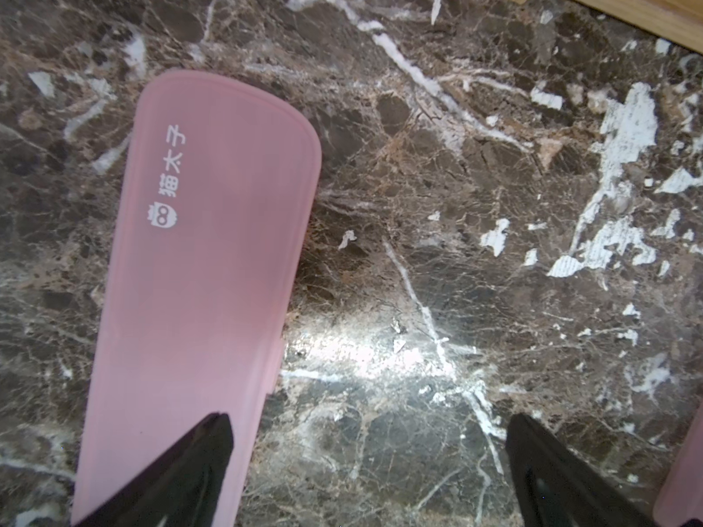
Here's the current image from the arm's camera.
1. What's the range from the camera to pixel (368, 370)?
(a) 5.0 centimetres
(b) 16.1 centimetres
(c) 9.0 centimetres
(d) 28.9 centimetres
b
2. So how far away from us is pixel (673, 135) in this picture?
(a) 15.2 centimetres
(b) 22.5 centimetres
a
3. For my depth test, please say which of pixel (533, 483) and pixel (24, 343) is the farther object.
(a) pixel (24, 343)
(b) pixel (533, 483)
a
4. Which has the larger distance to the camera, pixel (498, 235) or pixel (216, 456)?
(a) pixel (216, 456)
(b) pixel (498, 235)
b
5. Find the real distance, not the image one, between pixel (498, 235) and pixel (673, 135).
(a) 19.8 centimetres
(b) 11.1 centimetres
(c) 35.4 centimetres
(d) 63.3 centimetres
b
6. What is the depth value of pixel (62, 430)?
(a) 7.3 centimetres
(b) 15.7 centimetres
b
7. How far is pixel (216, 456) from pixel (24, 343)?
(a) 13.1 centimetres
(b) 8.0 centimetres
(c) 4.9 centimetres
a
